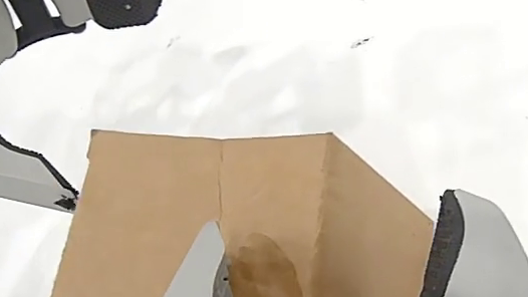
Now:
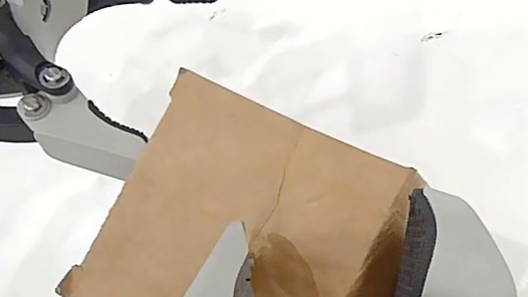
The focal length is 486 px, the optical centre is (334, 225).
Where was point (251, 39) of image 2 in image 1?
[204, 62]
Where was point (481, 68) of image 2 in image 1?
[405, 67]
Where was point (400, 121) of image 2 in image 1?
[336, 124]
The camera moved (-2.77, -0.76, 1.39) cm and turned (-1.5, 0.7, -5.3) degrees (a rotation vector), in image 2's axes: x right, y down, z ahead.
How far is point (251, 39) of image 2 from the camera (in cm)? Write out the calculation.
In image 1: (204, 62)
Lens distortion: small
Without the rotation = (204, 62) rotated by (1.5, -0.7, 5.3) degrees = (213, 35)
Shift in x = 213 − 251 = -38 px
Pixels from centre = 213 − 334 = -121 px
Depth = (focal length × move right − pixels from centre × move ahead) / shift = (486 × (-2.77) − (-121) × 1.39) / (-38) = (-1346.22 − (-168.19)) / (-38) = -1178.03 / (-38) = 31.0 cm
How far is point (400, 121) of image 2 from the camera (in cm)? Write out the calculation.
In image 1: (336, 124)
Lens distortion: small
Without the rotation = (336, 124) rotated by (1.5, -0.7, 5.3) degrees = (340, 111)
Shift in x = 340 − 400 = -60 px
Pixels from centre = 340 − 334 = 6 px
Depth = (focal length × move right − pixels from centre × move ahead) / shift = (486 × (-2.77) − 6 × 1.39) / (-60) = (-1346.22 − 8.34) / (-60) = -1354.56 / (-60) = 22.6 cm
